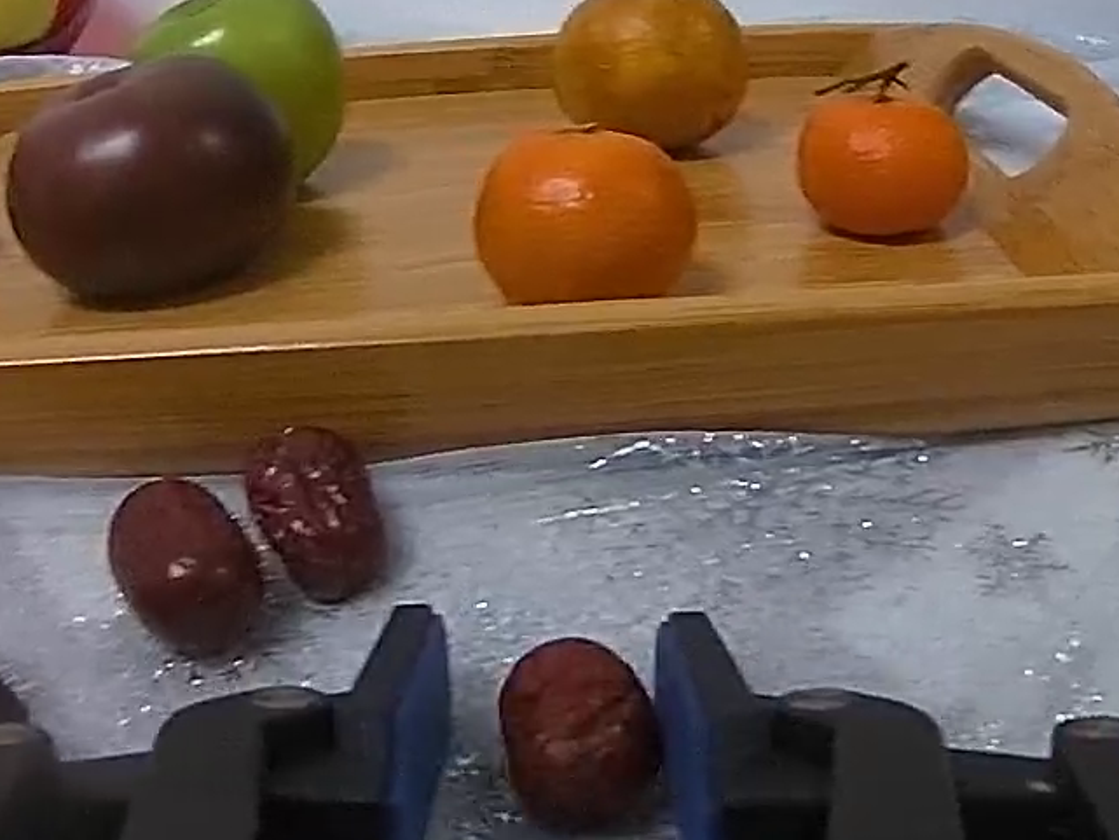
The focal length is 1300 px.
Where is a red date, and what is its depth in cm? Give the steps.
Pixel: (582, 736)
Endpoints: (570, 637), (589, 834)
Size in the image = √((589 - 570)² + (834 - 637)²) = 198 px
Physical size ≈ 2.1 cm
Distance = focal length · physical size / size in the image = 1300 · 2.1 / 198 = 13.8 cm
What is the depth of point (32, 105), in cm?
44.6
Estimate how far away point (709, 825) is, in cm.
9.7
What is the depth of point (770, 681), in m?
0.17
